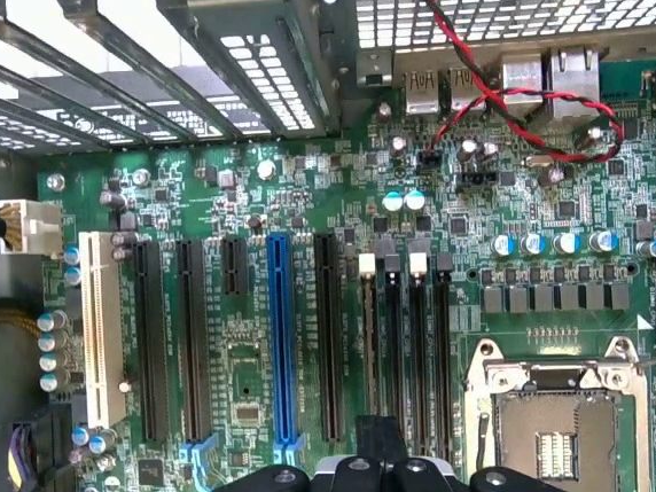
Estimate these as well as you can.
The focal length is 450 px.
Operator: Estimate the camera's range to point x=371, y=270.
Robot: 18.0 centimeters
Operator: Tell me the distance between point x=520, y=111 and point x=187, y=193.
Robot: 14.6 centimeters
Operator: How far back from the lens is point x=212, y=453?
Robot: 20.5 centimeters
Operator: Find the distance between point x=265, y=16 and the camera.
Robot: 10.0 centimeters
